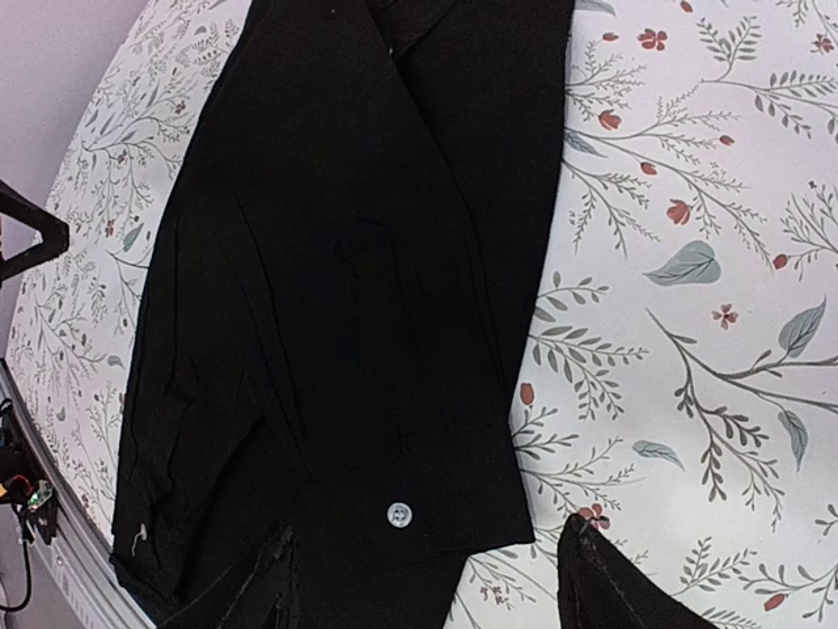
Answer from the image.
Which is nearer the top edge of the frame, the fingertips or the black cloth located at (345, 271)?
The black cloth located at (345, 271).

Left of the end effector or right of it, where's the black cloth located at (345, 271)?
Left.

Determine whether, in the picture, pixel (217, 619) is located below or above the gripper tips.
Below.

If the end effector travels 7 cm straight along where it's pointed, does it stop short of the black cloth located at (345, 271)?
Yes.

